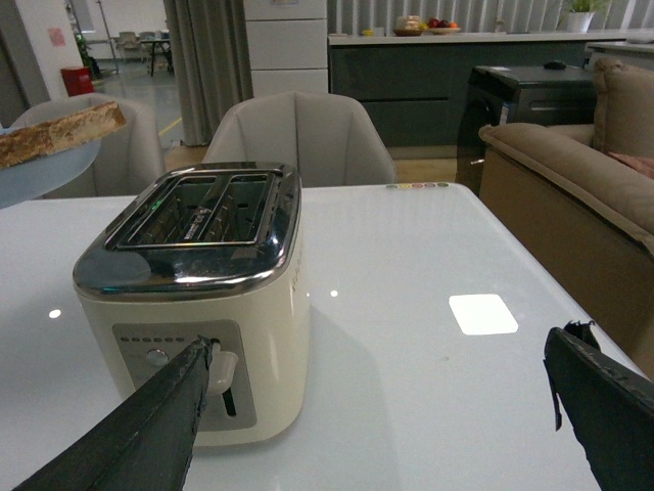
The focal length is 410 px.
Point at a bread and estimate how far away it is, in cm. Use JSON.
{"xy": [28, 143], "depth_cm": 28.4}
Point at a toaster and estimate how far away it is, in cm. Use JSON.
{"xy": [200, 256], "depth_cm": 27.6}
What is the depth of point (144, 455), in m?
0.071
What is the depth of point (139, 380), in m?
0.286
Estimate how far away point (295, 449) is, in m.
0.364
